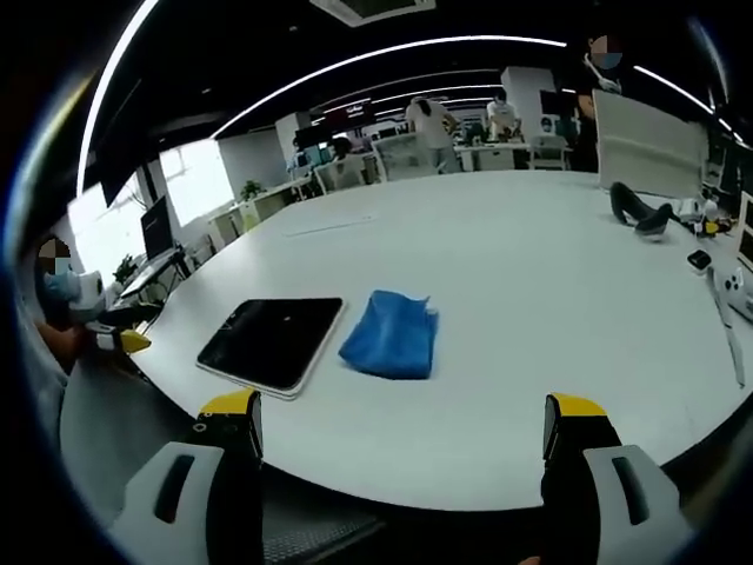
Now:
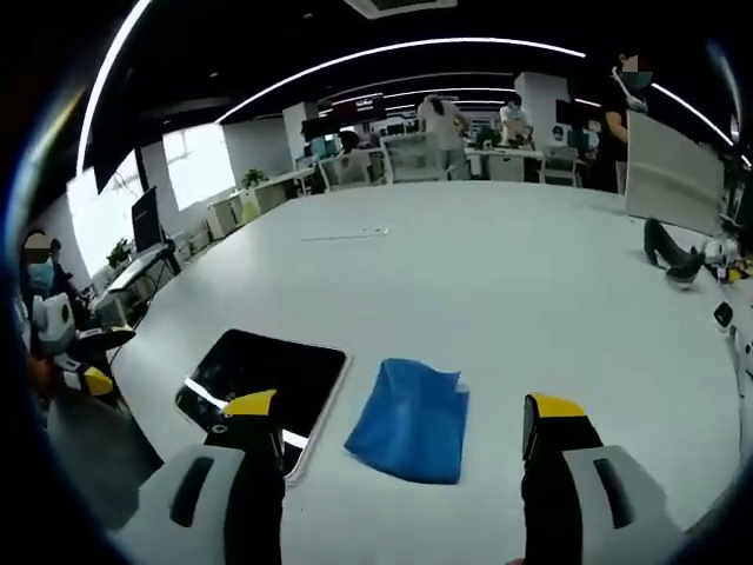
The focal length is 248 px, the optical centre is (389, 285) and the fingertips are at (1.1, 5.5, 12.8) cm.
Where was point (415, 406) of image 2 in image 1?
[394, 324]
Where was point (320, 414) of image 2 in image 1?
[320, 343]
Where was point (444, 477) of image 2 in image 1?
[416, 374]
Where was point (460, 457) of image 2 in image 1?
[430, 359]
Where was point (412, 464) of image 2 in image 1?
[390, 363]
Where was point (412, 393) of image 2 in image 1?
[391, 315]
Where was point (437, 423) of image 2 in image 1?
[411, 335]
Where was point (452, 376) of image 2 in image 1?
[422, 302]
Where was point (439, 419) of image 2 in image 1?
[412, 332]
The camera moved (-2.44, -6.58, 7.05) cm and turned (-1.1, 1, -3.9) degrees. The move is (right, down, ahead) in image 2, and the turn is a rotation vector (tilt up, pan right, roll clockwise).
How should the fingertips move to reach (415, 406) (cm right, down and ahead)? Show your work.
Match in image 1: (394, 324)
Lens distortion: too large to triangulate
Depth by eye ~ 18.9 cm
Right of the camera ~ 2.2 cm
Down from the camera ~ 10.1 cm
Offset = (right, down, depth) - fingertips = (2.2, 10.1, 18.9) - (1.1, 5.5, 12.8) = (1.1, 4.6, 6.1) cm
Would the fingertips close on that exact spot? no
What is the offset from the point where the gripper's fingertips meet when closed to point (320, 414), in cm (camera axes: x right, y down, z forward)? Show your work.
Match in image 1: (320, 343)
Lens distortion: too large to triangulate
Depth by eye ~ 20.3 cm
Right of the camera ~ -6.4 cm
Down from the camera ~ 12.1 cm
Offset = (right, down, depth) - fingertips = (-6.4, 12.1, 20.3) - (1.1, 5.5, 12.8) = (-7.5, 6.6, 7.5) cm
Would the fingertips close on that exact spot? no
